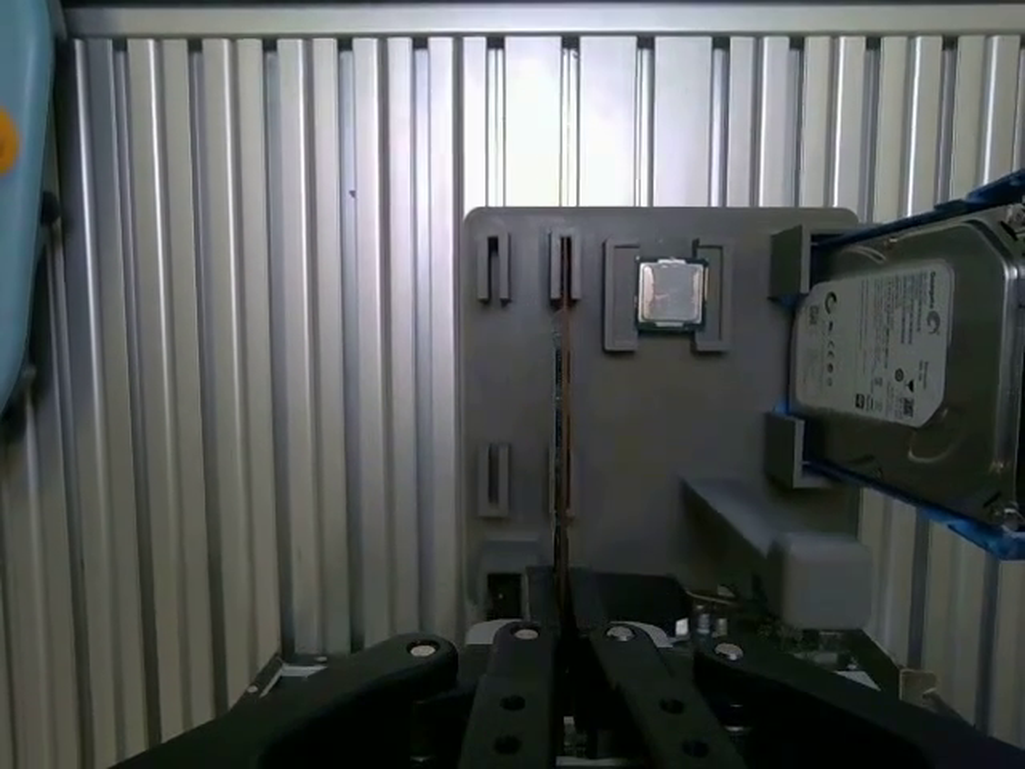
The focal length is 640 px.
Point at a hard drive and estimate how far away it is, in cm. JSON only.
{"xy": [908, 324], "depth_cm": 23.3}
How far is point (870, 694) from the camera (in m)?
0.092
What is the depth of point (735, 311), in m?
0.328
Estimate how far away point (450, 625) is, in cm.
35.1
